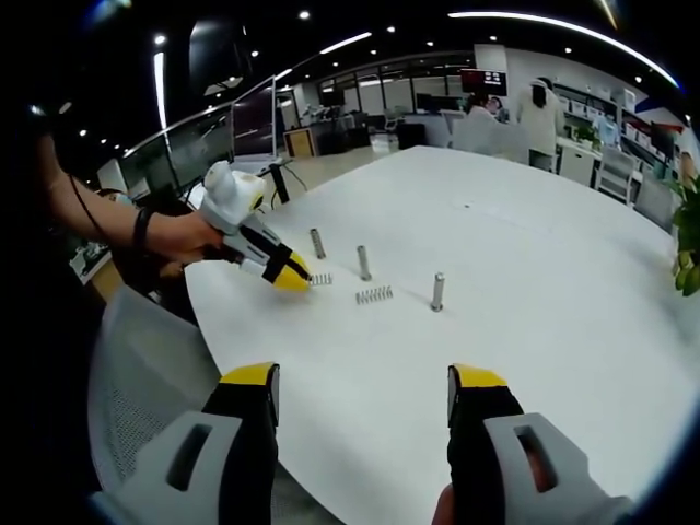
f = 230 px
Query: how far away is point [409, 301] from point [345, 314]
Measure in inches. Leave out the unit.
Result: 3.6
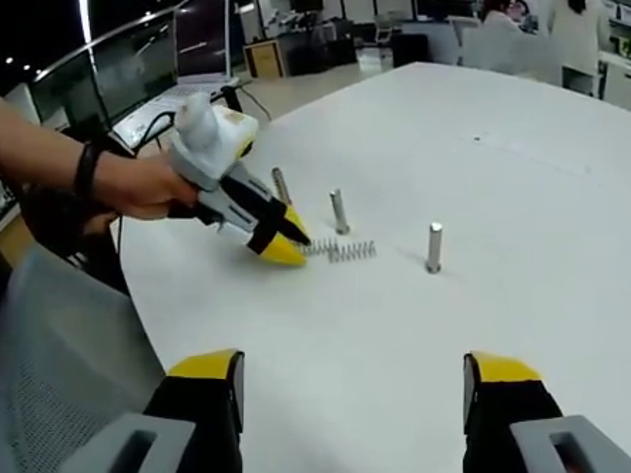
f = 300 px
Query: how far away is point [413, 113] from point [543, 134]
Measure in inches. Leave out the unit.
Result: 11.4
